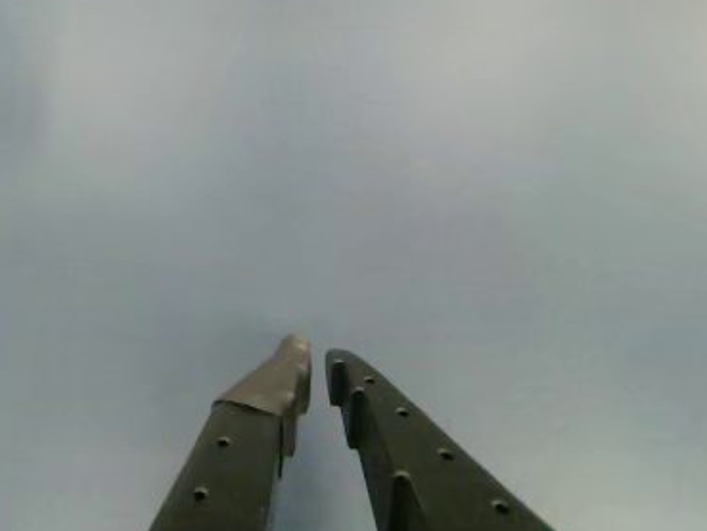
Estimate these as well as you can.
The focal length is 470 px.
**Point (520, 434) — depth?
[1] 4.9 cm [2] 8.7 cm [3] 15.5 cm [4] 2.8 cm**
3

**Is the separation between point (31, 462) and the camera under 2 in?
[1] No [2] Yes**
1

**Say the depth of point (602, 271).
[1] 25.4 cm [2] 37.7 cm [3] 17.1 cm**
3

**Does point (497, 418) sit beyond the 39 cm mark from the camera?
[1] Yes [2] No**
2

